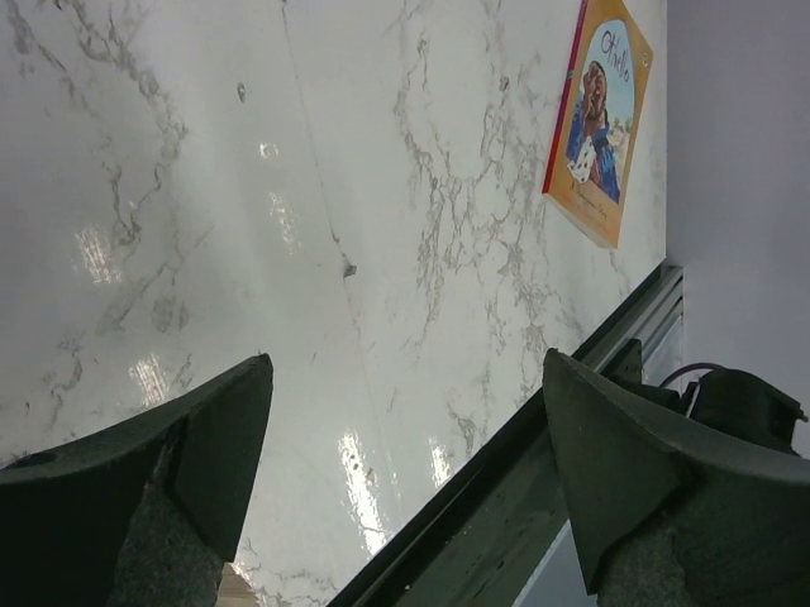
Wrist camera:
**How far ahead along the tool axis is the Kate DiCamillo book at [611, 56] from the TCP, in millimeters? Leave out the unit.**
348

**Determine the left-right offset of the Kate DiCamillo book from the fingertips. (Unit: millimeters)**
right by 172

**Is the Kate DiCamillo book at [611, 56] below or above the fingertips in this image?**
above

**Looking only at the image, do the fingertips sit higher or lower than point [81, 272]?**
lower

